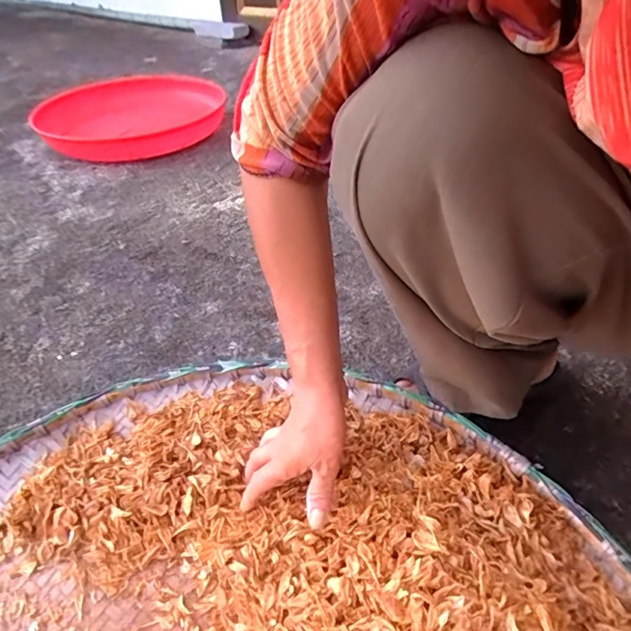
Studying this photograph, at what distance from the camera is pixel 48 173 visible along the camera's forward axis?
116.8 centimetres

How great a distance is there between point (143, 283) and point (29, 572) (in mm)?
457

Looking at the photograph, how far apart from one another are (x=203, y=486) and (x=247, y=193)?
29.4 cm

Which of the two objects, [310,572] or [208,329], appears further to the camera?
[208,329]

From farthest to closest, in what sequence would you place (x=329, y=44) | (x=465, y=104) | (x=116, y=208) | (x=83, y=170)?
(x=83, y=170)
(x=116, y=208)
(x=329, y=44)
(x=465, y=104)

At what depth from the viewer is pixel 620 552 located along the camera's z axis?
1.233 ft

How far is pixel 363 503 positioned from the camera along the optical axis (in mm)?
407

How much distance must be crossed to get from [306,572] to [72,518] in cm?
23.2

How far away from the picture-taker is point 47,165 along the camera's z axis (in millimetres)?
1213

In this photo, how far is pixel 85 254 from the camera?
0.852 meters

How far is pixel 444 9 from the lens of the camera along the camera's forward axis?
0.207 meters

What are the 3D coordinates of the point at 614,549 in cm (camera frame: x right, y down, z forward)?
(25.1, 19.7, 37.9)

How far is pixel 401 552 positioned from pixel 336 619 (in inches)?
2.81

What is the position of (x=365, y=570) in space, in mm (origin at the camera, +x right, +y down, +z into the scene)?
(41, 210, 371)

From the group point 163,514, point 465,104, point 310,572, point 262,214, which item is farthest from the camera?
point 163,514

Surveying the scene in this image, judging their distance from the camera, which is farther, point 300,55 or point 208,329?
point 208,329

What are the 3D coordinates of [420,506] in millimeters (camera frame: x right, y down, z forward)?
(93, 170, 401)

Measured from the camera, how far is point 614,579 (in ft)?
1.241

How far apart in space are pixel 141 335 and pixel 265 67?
48.5 centimetres

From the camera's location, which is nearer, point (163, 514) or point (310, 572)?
point (310, 572)

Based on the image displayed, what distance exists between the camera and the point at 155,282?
2.525ft

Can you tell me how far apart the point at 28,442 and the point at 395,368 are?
1.479ft

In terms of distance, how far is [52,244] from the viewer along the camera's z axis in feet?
2.917
